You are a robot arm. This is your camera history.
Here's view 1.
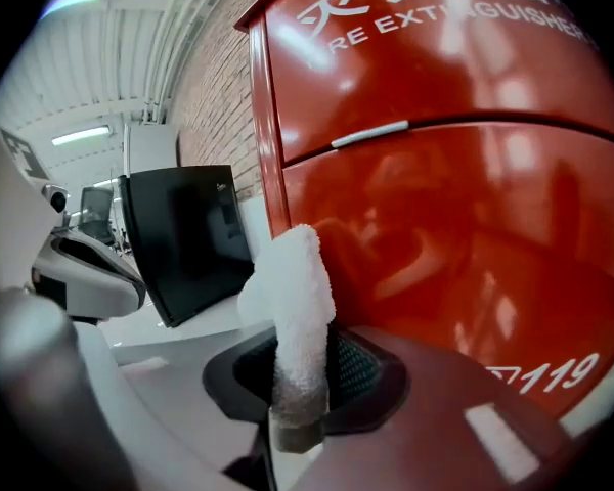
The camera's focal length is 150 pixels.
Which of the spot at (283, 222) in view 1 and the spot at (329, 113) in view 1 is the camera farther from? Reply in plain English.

Of the two, the spot at (283, 222) in view 1 and the spot at (329, 113) in view 1, the farther is the spot at (283, 222) in view 1.

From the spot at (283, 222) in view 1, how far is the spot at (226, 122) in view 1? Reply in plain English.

The actual distance between the spot at (283, 222) in view 1 and the spot at (226, 122) in view 1 is close to 0.821 m.

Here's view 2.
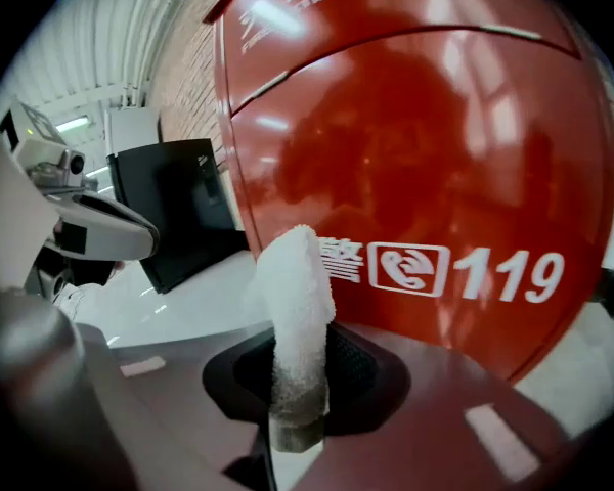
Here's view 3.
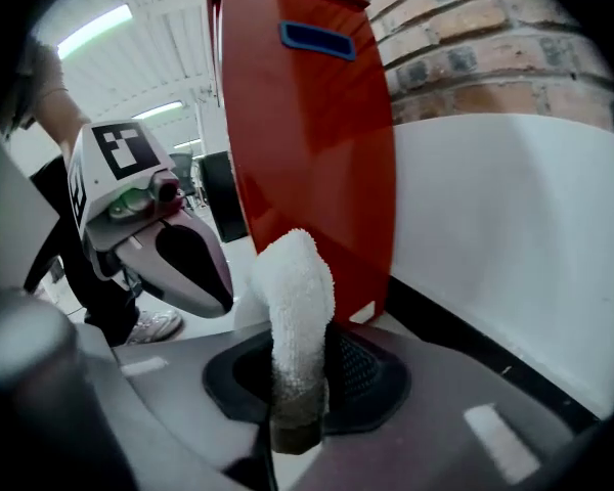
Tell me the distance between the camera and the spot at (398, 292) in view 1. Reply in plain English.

The spot at (398, 292) in view 1 has a depth from the camera of 0.074 m.

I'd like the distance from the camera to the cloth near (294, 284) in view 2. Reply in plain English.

The cloth near (294, 284) in view 2 lies at roughly 0.078 m from the camera.

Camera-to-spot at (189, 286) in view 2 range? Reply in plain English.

Seen from the camera, the spot at (189, 286) in view 2 lies at a depth of 0.430 m.

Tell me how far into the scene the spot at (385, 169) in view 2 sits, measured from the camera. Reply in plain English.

Along the camera's viewing axis, the spot at (385, 169) in view 2 is 0.073 m out.

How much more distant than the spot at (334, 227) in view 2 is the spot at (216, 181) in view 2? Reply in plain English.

The distance from the camera to the spot at (216, 181) in view 2 minus the distance to the spot at (334, 227) in view 2 comes out to 0.428 m.

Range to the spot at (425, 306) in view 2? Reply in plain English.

The camera sees the spot at (425, 306) in view 2 at a depth of 0.087 m.

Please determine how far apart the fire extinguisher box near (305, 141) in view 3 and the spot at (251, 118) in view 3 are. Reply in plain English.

Measured point to point, the fire extinguisher box near (305, 141) in view 3 and the spot at (251, 118) in view 3 are 0.047 m apart.

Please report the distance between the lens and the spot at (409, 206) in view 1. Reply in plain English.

Measured from the camera, the spot at (409, 206) in view 1 is 0.060 m away.

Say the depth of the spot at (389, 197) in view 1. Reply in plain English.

The spot at (389, 197) in view 1 lies at roughly 0.065 m from the camera.

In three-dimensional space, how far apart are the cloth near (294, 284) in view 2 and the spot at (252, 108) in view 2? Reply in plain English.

A string stretched from the cloth near (294, 284) in view 2 to the spot at (252, 108) in view 2 would measure 0.144 m.

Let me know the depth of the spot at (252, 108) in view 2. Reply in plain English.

Looking through the camera, the spot at (252, 108) in view 2 is about 0.102 m away.

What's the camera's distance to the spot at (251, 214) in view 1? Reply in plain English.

Measured from the camera, the spot at (251, 214) in view 1 is 0.544 m away.

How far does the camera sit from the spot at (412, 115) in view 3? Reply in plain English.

The depth of the spot at (412, 115) in view 3 is 0.168 m.

